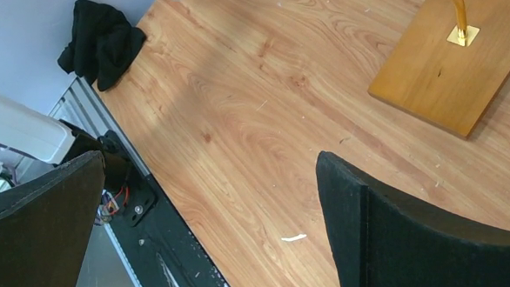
Camera depth of the base block at pixel [440, 78] relative to the black cloth at pixel [100, 52]: closer.
The horizontal direction the black cloth at pixel [100, 52] must move in the image to reach the base block at pixel [440, 78] is right.
